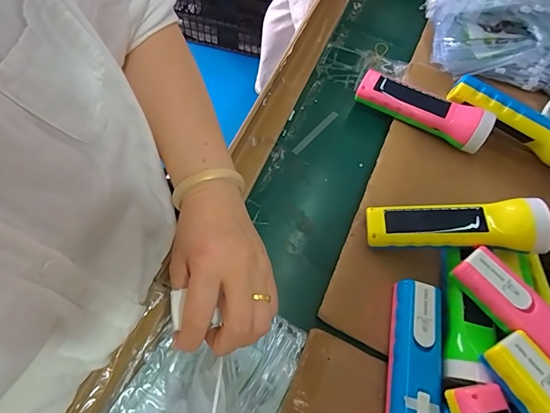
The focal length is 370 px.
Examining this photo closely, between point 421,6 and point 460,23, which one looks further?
point 421,6

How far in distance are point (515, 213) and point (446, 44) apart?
0.264m

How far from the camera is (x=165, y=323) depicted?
1.264 ft

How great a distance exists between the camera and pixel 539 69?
1.590 feet

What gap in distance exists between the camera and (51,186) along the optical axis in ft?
0.702

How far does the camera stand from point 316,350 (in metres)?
0.377

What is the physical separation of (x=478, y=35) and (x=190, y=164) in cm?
44.2

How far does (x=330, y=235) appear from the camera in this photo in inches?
16.95

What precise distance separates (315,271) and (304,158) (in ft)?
0.484

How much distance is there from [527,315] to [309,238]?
209 millimetres

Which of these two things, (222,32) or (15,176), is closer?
(15,176)

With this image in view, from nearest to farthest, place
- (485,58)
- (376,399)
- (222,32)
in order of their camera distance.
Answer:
1. (376,399)
2. (485,58)
3. (222,32)

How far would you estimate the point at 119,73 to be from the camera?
25.9 centimetres

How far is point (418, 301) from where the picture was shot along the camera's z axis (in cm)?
37.0

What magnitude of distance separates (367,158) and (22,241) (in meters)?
0.384

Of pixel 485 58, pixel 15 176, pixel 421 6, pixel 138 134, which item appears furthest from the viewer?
pixel 421 6

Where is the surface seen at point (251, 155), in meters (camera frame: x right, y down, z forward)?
(-0.033, -0.069, 0.479)

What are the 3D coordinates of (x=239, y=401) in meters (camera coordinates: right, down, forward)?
(-0.035, 0.183, 0.363)

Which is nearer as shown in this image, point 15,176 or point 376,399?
point 15,176

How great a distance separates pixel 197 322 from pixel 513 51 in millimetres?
520

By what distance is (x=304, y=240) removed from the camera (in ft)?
1.413

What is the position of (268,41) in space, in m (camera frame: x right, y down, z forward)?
(-0.023, -0.517, 1.098)

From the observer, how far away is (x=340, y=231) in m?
0.433
